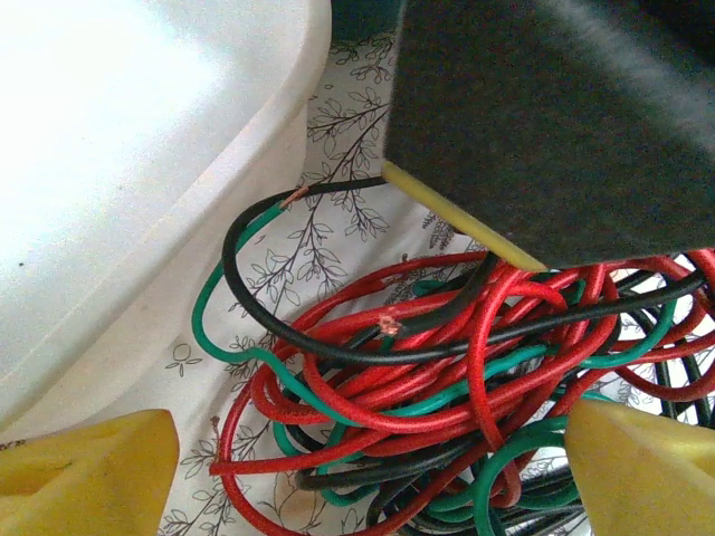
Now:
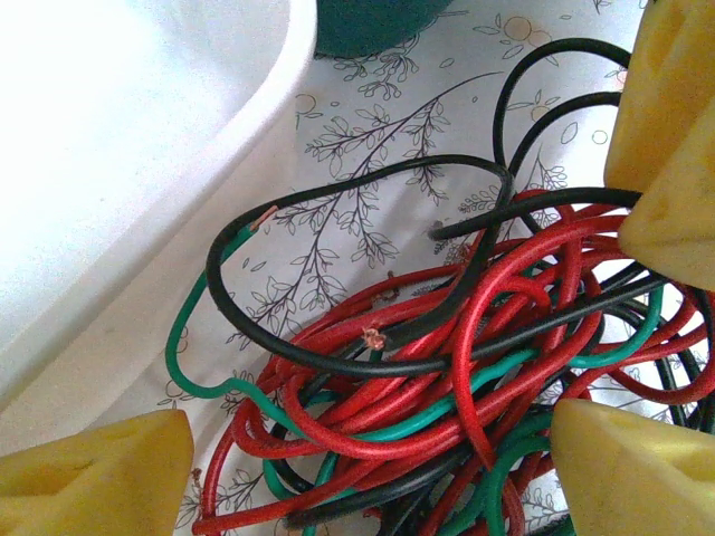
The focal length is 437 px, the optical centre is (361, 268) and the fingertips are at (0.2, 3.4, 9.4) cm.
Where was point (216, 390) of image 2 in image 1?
[237, 355]
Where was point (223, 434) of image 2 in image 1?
[241, 392]
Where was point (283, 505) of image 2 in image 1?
[291, 460]
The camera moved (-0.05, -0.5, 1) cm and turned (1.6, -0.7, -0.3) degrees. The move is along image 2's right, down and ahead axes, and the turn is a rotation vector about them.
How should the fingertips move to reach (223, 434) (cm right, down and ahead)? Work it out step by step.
Same point in image 1: (241, 392)
Lens distortion: small
Corrected for the turn = (241, 392) rotated by (-1.6, 0.7, 0.3) degrees = (245, 404)
Shift in y = 404 − 434 = -30 px
Pixels from centre = 404 − 268 = 136 px
Depth = (focal length × move down − pixels from centre × move ahead) / shift = (437 × (-0.5) − 136 × 1) / (-30) = (-218.5 − 136) / (-30) = -354.5 / (-30) = 11.8 cm
Right of the camera = (x − centre x) × depth / focal length = (223 − 361) × 11.8 / 437 = -3.7 cm
Down from the camera = (y − centre y) × depth / focal length = (434 − 268) × 11.8 / 437 = 4.5 cm
Offset = (right, down, depth) − fingertips = (-3.7, 4.5, 11.8) − (0.2, 3.4, 9.4) = (-3.9, 1.1, 2.4) cm
Is that point where the fingertips would close? no
